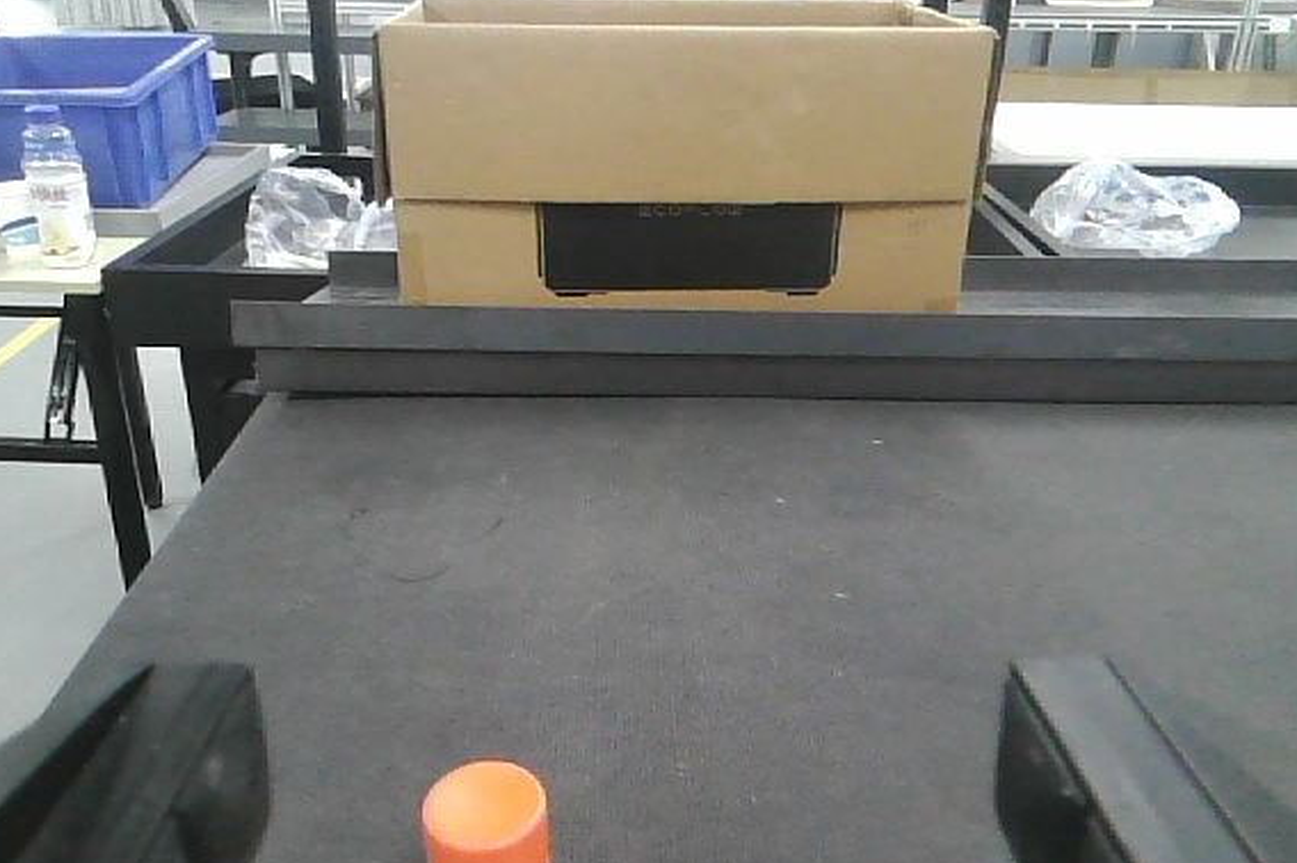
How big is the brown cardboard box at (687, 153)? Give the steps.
Real size ~ 45.5 cm
Edges: (385, 149), (976, 157)
Size in pixels = sqrt((976 - 385)**2 + (157 - 149)**2) = 591 px
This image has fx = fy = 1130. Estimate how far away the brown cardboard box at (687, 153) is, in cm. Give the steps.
Distance from the camera = focal length * real size / size in pixels = 1130 * 45.5 / 591 = 87.0 cm
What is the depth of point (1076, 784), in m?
0.090
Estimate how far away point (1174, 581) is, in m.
0.703
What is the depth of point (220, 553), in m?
0.723
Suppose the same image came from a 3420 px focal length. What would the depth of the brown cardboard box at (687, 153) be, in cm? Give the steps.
Distance from the camera = focal length * real size / size in pixels = 3420 * 45.5 / 591 = 263.3 cm
